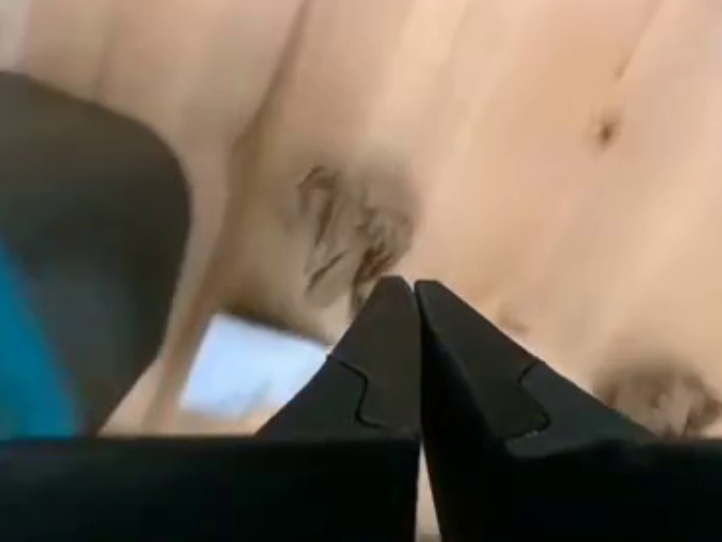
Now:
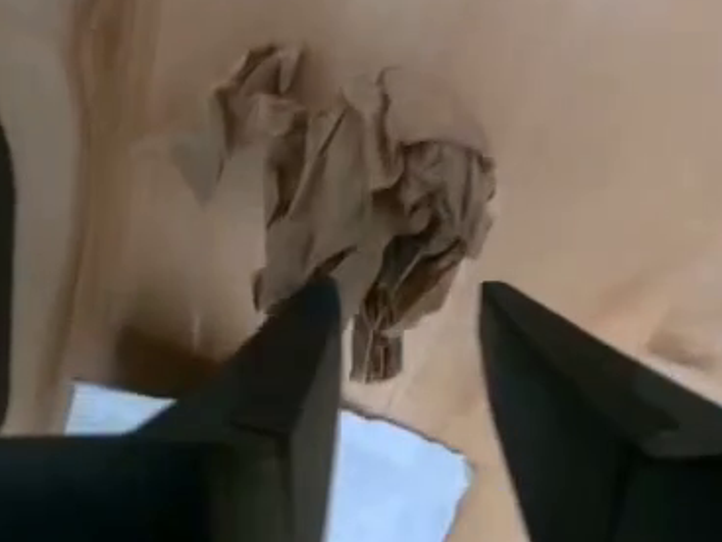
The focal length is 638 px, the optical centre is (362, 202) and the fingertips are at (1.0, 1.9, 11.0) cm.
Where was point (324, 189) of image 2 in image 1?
[337, 229]
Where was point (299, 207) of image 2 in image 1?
[326, 237]
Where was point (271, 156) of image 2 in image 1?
[318, 213]
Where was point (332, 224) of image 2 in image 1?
[342, 239]
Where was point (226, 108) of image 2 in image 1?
[301, 193]
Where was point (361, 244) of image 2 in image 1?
[350, 251]
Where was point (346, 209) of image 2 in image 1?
[344, 236]
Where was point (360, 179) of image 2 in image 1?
[351, 222]
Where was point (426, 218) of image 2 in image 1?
[379, 240]
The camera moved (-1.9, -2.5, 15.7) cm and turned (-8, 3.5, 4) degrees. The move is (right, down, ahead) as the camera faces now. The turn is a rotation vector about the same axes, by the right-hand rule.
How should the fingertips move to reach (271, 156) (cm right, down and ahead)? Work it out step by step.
Match in image 1: (318, 213)
Lens distortion: small, but the point shifts too little to triangulate reliably
Estimated depth ≈ 11.6 cm
Right of the camera = (x − centre x) × depth / focal length = (271 − 362) × 11.6 / 638 = -1.7 cm
Down from the camera = (y − centre y) × depth / focal length = (156 − 202) × 11.6 / 638 = -0.8 cm
From the fingertips = (right, down, depth) − fingertips = (-1.7, -0.8, 11.6) − (1.0, 1.9, 11.0) = (-2.7, -2.7, 0.6) cm
Between the fingers? no
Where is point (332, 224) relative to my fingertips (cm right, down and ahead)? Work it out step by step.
Match in image 1: (342, 239)
Lens distortion: small
With the camera's turn undone = (342, 239) rotated by (8, -3.5, -4) degrees = (302, 152)
Parallax in y = 152 − 224 = -72 px
Pixels from centre = 152 − 202 = -50 px
Depth = (focal length × move down − pixels from centre × move ahead) / parallax = (638 × (-2.5) − (-50) × 15.7) / (-72) = (-1595 − (-785)) / (-72) = -810 / (-72) = 11.2 cm
Right of the camera = (x − centre x) × depth / focal length = (332 − 362) × 11.2 / 638 = -0.5 cm
Down from the camera = (y − centre y) × depth / focal length = (224 − 202) × 11.2 / 638 = 0.4 cm
From the fingertips = (right, down, depth) − fingertips = (-0.5, 0.4, 11.2) − (1.0, 1.9, 11.0) = (-1.5, -1.5, 0.2) cm
Between the fingers? maybe
